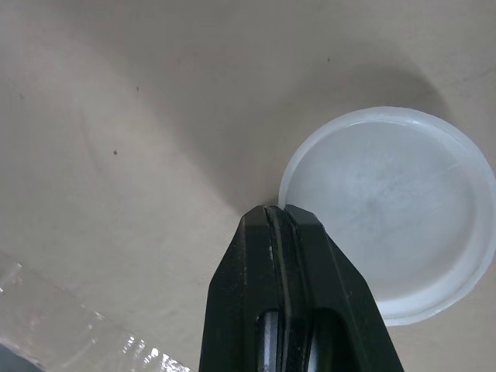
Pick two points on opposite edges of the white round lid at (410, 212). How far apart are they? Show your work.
Physical size ≈ 6.7 cm
Edges: (329, 121), (475, 284)
Size in the image = √((475 - 329)² + (284 - 121)²) = 219 px
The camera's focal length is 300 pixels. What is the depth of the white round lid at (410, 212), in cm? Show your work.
Distance = focal length × physical size / size in the image = 300 × 6.7 / 219 = 9.2 cm
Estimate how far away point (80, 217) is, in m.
0.107
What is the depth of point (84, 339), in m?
0.121
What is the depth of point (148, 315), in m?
0.118
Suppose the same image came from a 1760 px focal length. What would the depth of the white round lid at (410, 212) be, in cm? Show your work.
Distance = focal length × physical size / size in the image = 1760 × 6.7 / 219 = 53.8 cm
